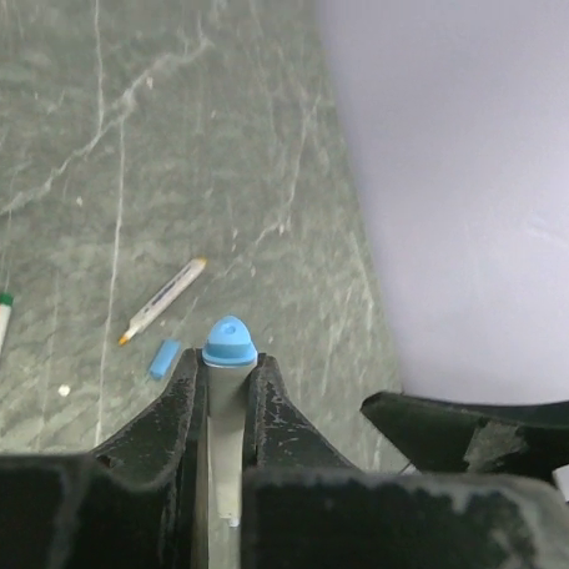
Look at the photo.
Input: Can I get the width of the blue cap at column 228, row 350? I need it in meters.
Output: 0.011 meters.
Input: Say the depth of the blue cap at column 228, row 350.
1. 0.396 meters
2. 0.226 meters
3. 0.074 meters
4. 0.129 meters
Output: 4. 0.129 meters
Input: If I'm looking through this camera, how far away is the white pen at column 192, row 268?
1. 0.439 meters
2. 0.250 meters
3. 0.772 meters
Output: 1. 0.439 meters
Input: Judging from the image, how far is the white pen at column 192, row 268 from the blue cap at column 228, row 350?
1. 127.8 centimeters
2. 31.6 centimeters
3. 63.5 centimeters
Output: 2. 31.6 centimeters
